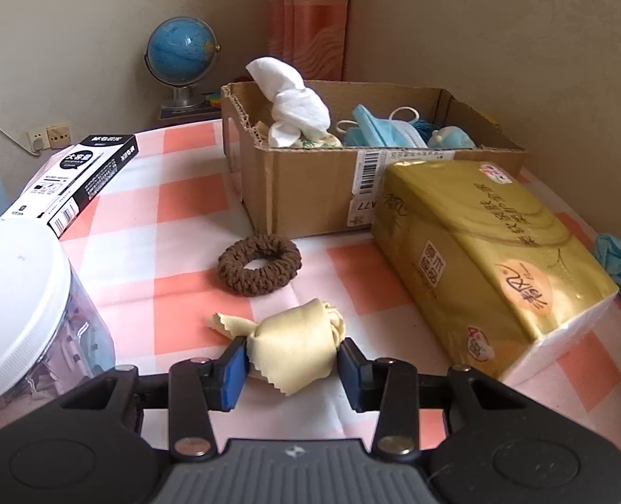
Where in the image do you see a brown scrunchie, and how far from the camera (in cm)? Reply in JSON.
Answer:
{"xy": [259, 265], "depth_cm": 20.3}

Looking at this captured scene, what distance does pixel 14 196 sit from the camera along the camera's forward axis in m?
0.971

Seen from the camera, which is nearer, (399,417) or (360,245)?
(399,417)

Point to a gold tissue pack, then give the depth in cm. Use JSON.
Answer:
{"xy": [484, 248], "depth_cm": 14.2}

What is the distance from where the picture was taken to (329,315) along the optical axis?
0.474ft

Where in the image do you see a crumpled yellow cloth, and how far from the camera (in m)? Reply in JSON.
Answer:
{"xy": [294, 346], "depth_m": 0.131}

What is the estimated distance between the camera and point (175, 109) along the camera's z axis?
90.4cm

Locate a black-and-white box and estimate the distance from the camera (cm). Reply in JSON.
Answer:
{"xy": [76, 179], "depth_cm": 24.3}

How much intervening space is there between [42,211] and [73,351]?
16.3 centimetres

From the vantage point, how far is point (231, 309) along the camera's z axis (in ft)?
0.604

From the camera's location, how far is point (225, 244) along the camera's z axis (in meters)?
0.222

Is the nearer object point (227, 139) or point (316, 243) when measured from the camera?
point (316, 243)

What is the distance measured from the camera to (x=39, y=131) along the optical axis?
0.881 meters

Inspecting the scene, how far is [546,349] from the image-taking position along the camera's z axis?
12.0 cm

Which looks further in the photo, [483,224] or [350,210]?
[350,210]

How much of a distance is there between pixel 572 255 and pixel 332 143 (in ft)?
0.590

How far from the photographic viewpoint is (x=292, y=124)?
23.3 centimetres

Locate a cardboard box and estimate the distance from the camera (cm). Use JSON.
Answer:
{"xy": [308, 193], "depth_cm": 20.0}

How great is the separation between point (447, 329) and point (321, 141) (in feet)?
0.519

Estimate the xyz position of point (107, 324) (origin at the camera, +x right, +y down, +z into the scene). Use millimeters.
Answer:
(-114, 41, 169)

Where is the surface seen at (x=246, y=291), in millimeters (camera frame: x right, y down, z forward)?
(-34, 21, 185)

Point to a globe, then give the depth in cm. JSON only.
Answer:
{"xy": [181, 52], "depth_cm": 77.3}

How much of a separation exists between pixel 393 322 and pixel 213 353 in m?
0.097
